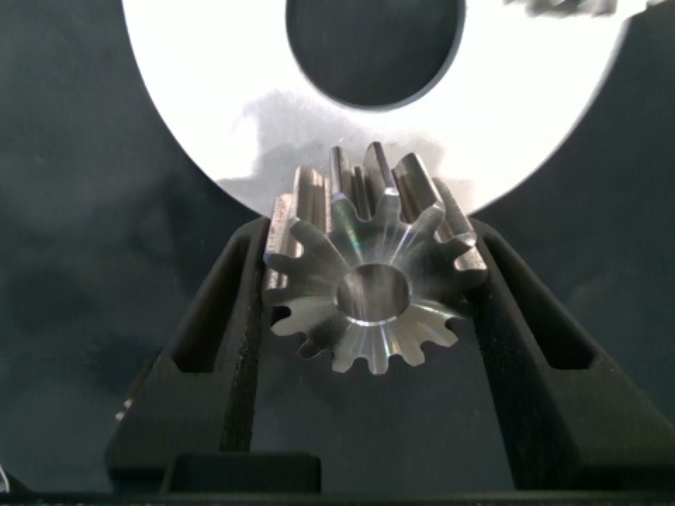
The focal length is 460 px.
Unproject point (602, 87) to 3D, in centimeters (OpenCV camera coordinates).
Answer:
(8.0, -5.0, 14.0)

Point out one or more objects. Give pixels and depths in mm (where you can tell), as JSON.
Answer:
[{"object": "silver gear", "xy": [373, 287], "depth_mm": 105}, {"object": "white ring plate", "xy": [208, 127]}]

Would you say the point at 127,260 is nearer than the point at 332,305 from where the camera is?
No

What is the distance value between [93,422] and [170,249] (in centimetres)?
10.4

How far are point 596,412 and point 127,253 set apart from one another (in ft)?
0.496

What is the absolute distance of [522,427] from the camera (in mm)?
83

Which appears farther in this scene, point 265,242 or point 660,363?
point 660,363

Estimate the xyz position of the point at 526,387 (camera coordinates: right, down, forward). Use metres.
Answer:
(0.033, 0.023, 0.081)

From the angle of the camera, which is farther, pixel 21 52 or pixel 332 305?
pixel 21 52

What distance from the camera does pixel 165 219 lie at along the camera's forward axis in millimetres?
158

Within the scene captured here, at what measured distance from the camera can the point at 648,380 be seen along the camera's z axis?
0.663ft

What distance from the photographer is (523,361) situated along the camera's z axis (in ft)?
0.270

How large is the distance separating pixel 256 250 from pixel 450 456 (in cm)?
17.2

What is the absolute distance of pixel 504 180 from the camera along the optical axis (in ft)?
0.476

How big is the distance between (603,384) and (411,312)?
0.134ft

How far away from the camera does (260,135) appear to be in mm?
139

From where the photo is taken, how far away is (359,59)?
0.133 m

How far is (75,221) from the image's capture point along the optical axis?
6.18 inches
